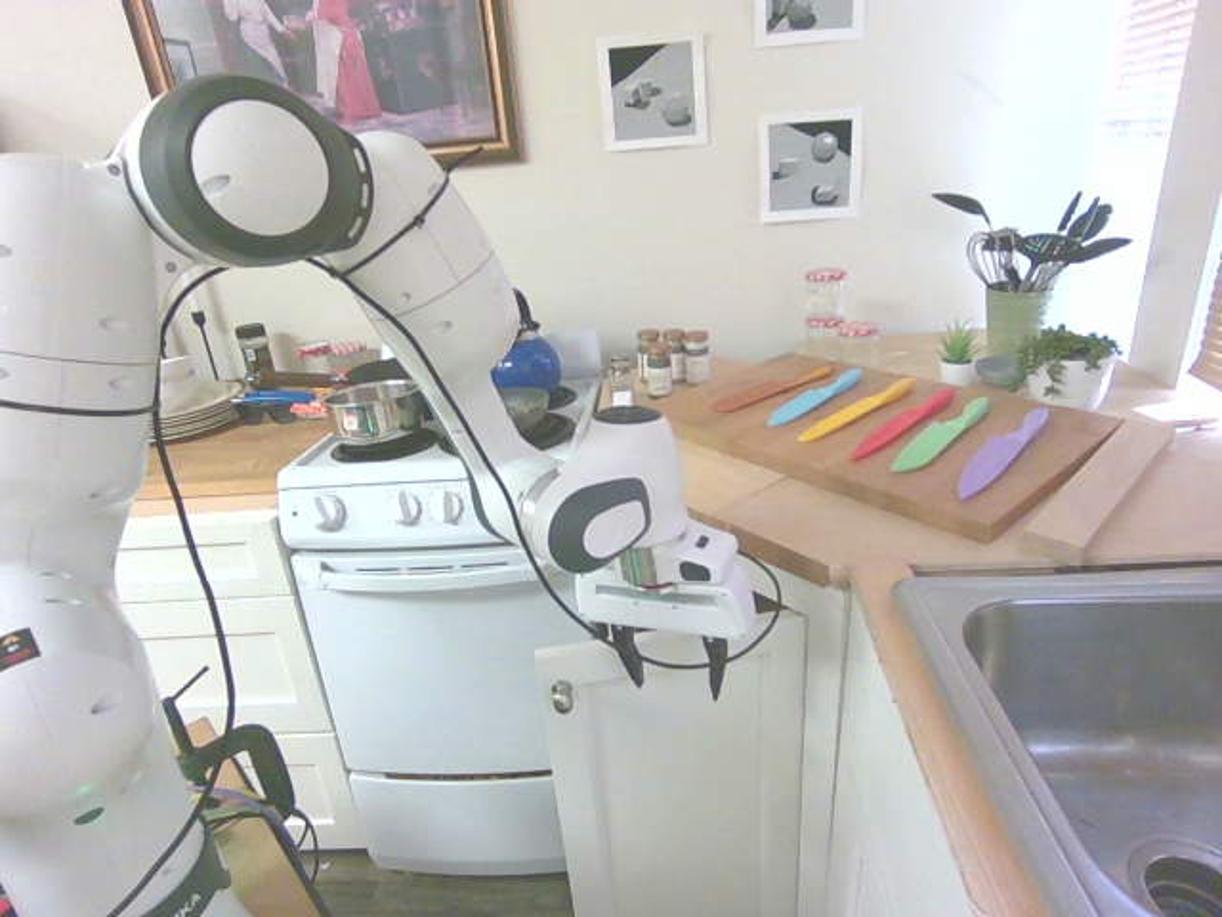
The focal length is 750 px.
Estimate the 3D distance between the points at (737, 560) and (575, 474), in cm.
21.1
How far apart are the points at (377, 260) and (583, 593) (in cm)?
46.0
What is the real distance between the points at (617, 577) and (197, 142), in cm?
56.6
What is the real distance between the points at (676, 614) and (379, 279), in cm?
46.7
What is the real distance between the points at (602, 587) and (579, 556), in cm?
17.3
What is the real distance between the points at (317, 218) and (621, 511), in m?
0.36
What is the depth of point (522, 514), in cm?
70.1
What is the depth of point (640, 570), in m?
0.76
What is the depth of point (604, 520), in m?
0.67
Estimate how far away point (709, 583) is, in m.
0.76
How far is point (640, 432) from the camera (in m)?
0.70
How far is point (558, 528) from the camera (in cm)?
66.4
